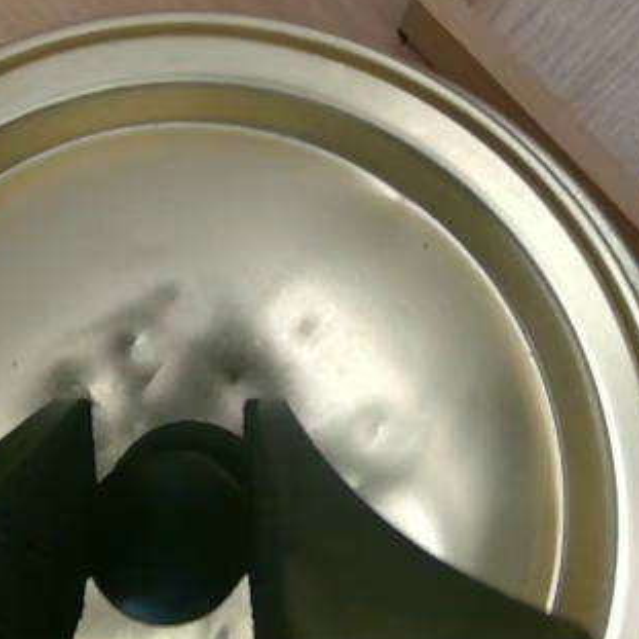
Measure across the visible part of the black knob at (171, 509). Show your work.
Physical size ~ 2.8 cm
Edge pixels: (171, 424), (171, 625)
Apparent size = 625 - 424 = 201 px
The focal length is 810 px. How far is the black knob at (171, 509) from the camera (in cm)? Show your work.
Depth = focal length * physical size / apparent size = 810 * 2.8 / 201 = 11.3 cm
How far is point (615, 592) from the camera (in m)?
0.133
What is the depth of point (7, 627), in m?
0.088
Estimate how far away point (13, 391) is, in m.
0.143
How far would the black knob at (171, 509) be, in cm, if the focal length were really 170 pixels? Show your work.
Depth = focal length * physical size / apparent size = 170 * 2.8 / 201 = 2.4 cm
